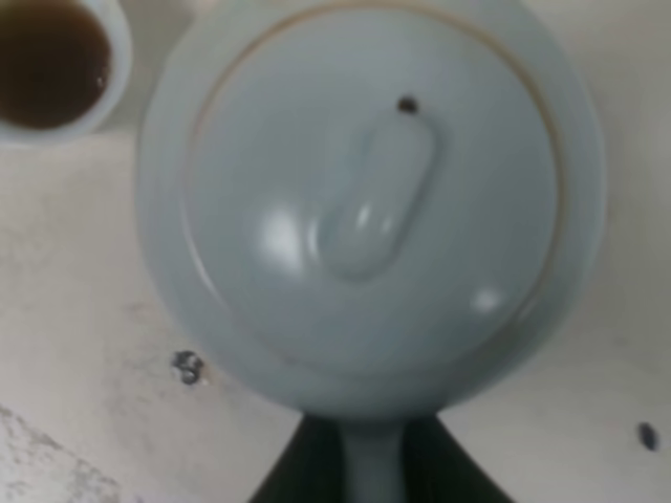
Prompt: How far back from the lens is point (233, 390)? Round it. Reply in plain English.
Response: 22 centimetres.

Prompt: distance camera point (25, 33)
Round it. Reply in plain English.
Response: Approximately 20 centimetres.

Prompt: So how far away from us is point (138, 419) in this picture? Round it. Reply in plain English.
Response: The camera is 22 centimetres from point (138, 419).

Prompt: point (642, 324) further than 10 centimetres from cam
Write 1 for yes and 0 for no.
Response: 1

